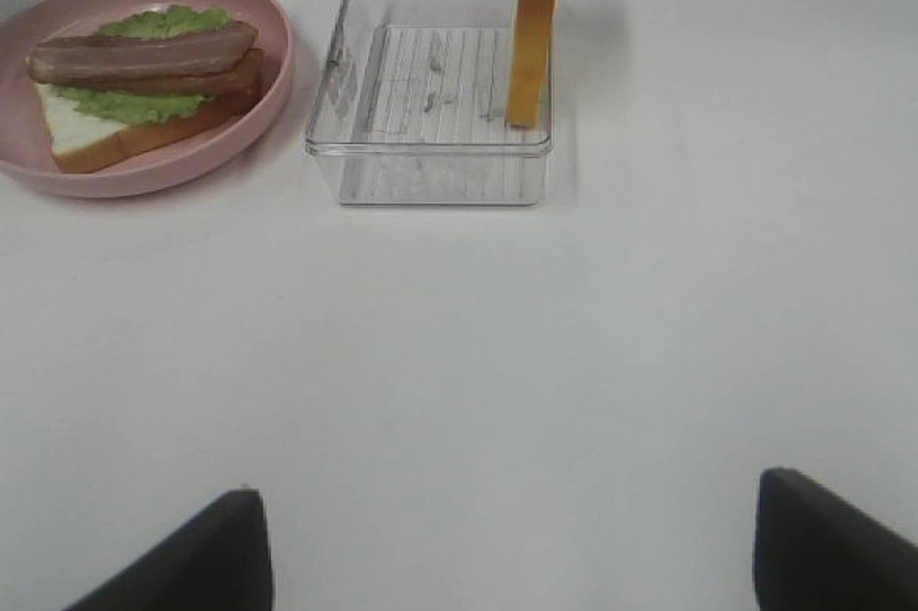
> In this wrist-cam shot, should you move up or down to point straight at the cheese @ (538, 33)?
up
> What tool-frame translation puts the tip on the sandwich @ (159, 77) (m)?
0.192 left, 0.046 up, 0.386 forward
> Where is the cheese @ (538, 33) left-right relative to the gripper fingers, and how far (m)?
0.027 right
> How much more must the gripper move forward for its fingers to be level with the cheese @ (538, 33) (m)? Leave out the unit.
0.356
